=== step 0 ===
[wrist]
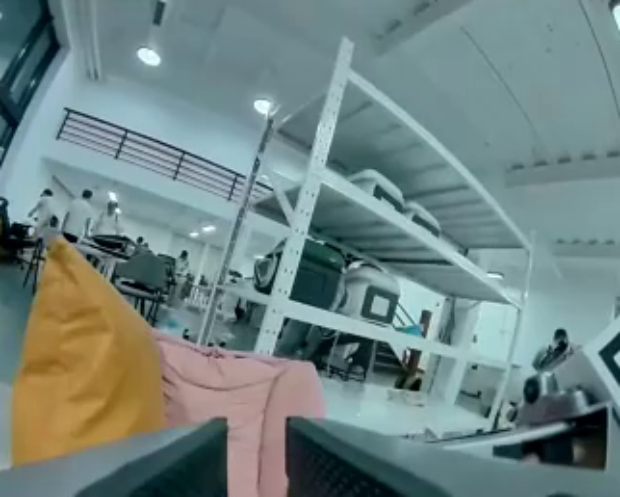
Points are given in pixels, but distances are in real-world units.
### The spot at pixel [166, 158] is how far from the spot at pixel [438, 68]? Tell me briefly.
About 5.2 meters.

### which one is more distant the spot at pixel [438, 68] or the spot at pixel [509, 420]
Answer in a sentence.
I think the spot at pixel [509, 420].

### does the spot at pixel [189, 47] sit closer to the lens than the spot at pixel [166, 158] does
Yes

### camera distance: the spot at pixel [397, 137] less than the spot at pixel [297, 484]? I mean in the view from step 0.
No

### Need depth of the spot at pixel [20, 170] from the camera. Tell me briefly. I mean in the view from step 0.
Depth: 3.4 meters.

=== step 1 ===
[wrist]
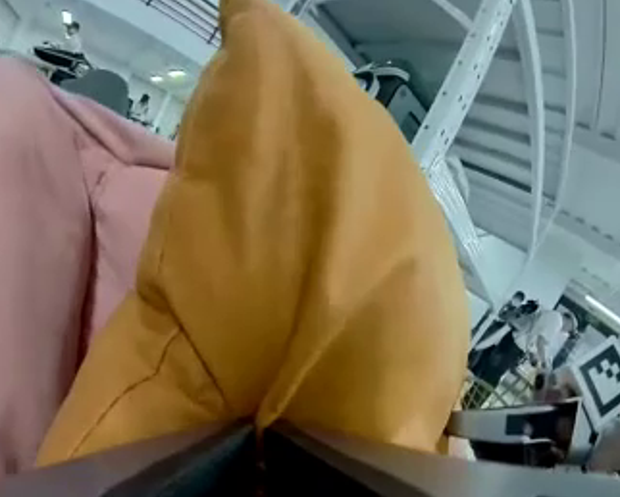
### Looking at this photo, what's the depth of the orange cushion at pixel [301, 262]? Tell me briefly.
Roughly 0.1 meters.

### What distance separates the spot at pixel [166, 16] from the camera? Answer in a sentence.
I'd say 3.9 meters.

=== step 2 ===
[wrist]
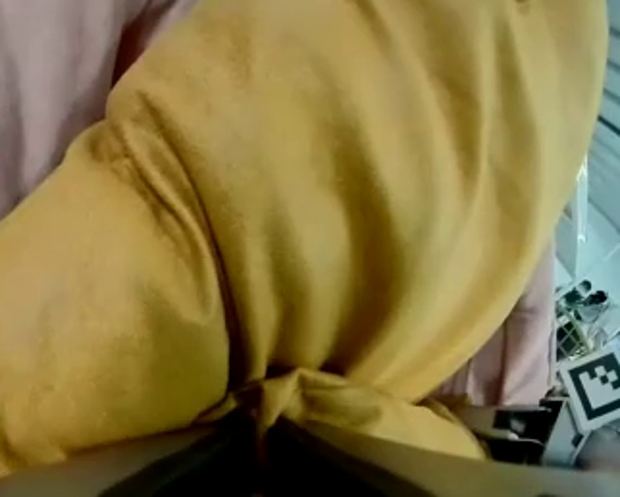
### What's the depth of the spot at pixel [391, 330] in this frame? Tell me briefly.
0.1 meters from the camera.

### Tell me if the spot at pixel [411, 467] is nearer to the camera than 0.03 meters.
No

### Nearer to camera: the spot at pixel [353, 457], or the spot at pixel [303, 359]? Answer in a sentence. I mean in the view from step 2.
It's the spot at pixel [353, 457].

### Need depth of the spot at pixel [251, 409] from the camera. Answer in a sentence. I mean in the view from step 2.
The camera is 0.1 meters from the spot at pixel [251, 409].

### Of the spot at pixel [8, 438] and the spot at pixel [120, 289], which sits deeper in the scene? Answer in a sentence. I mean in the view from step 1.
The spot at pixel [120, 289], it's more distant.

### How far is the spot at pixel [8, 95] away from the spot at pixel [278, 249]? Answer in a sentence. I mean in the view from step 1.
I get 0.2 meters.

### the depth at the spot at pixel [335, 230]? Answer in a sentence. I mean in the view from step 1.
The spot at pixel [335, 230] sits about 0.1 meters away.

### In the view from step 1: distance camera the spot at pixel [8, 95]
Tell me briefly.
0.1 meters from the camera.

